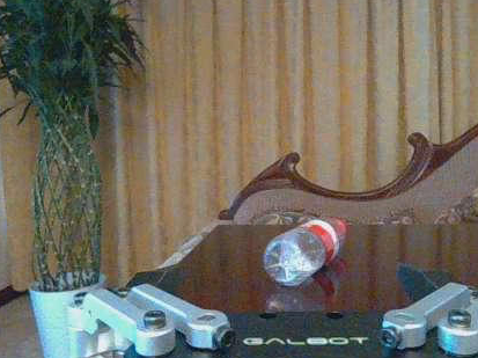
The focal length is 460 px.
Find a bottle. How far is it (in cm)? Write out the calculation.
Position in the image: (298, 253)
Edges: (292, 230), (320, 267)
Size in pixels = sqrt((320 - 292)**2 + (267 - 230)**2) = 46 px
Actual size ~ 6.1 cm
Depth = focal length * actual size / size in pixels = 460 * 6.1 / 46 = 61.0 cm
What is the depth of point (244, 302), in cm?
51.7
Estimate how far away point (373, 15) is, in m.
2.50
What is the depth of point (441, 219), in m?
1.80
